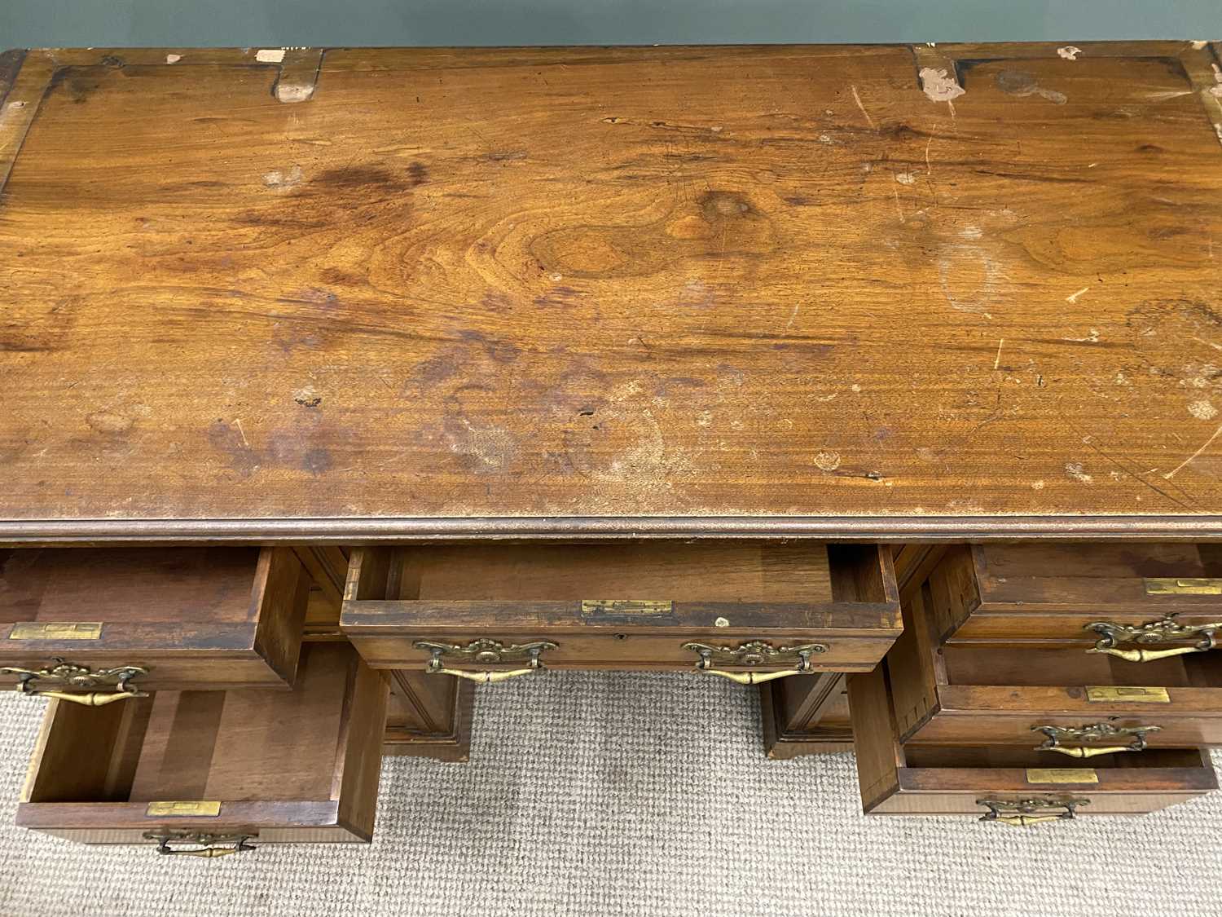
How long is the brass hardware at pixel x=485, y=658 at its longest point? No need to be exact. Roughly 5 inches
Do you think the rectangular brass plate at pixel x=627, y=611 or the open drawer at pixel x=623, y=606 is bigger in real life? The open drawer
